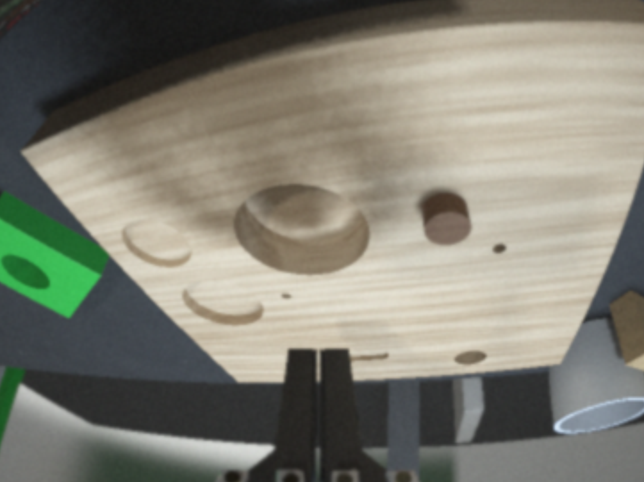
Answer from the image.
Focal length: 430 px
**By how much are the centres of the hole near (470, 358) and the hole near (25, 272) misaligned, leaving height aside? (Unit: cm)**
Roughly 25.0 cm.

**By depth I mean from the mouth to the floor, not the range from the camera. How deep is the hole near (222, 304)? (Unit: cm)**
Roughly 0.6 cm.

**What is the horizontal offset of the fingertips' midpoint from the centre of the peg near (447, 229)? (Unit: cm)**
Roughly 5.3 cm.

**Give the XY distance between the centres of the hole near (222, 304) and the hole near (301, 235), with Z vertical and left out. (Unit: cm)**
Roughly 6.3 cm.

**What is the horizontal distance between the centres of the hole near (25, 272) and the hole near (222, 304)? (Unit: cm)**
Roughly 12.2 cm.

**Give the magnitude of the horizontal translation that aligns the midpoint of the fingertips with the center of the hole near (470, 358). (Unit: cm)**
Roughly 10.5 cm.

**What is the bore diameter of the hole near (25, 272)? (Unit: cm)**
Roughly 3.3 cm.

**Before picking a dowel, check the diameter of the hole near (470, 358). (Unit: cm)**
Roughly 1.8 cm.

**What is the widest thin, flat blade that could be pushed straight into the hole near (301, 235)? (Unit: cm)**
Roughly 4.7 cm.

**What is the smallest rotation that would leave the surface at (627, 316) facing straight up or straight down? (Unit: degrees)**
Roughly 89°.

